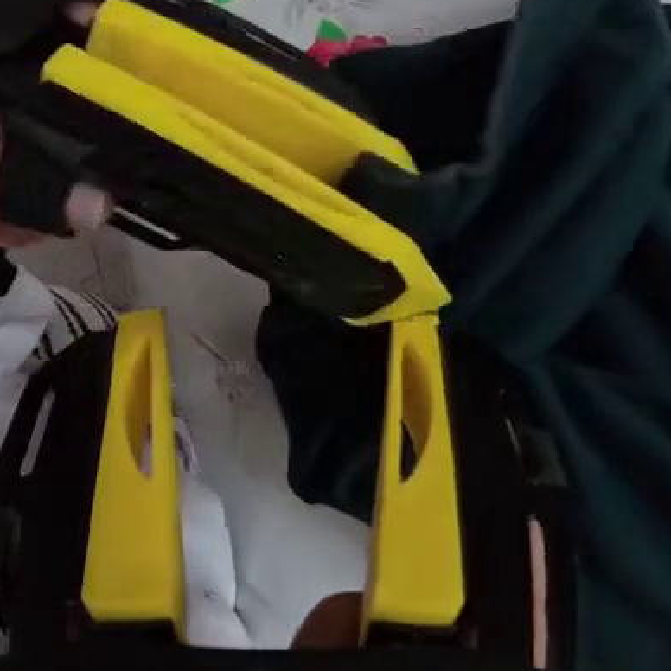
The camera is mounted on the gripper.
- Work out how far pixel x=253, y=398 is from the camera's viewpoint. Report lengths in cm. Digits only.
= 30.5
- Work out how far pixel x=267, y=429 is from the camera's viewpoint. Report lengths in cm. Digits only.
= 30.2
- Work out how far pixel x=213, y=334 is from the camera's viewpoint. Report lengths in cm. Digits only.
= 31.2
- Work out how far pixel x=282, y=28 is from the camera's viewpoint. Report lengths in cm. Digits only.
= 34.1
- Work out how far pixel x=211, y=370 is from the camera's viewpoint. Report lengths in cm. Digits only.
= 31.1
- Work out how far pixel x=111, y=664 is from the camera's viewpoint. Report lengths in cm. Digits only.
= 4.5
